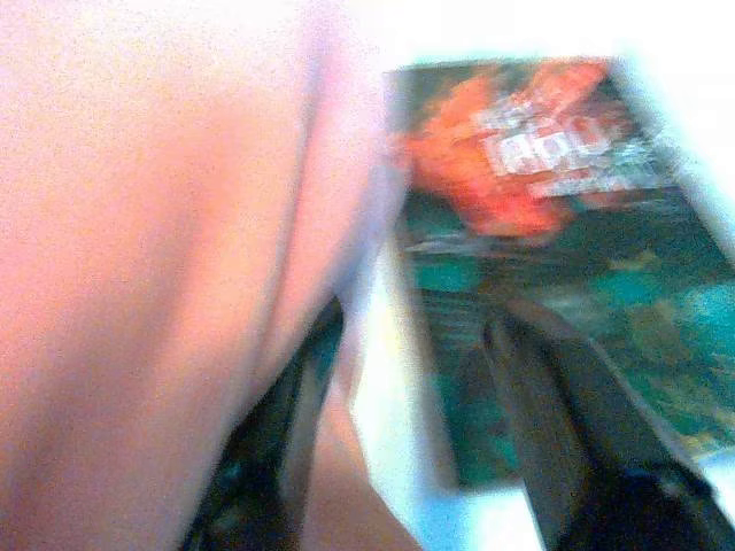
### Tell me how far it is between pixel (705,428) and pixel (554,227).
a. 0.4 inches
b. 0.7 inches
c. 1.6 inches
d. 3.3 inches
d. 3.3 inches

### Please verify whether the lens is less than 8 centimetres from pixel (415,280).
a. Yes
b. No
b. No

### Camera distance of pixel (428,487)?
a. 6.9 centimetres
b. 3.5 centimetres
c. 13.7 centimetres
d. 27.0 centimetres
c. 13.7 centimetres

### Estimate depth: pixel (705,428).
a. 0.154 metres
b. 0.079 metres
a. 0.154 metres

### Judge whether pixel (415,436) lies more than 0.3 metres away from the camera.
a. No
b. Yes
a. No

